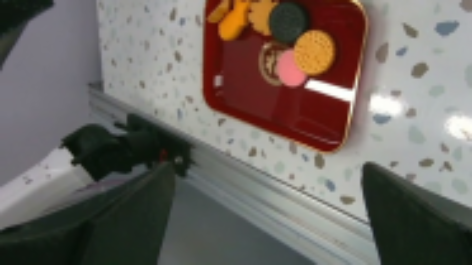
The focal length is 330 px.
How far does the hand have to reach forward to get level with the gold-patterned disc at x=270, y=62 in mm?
roughly 245 millimeters
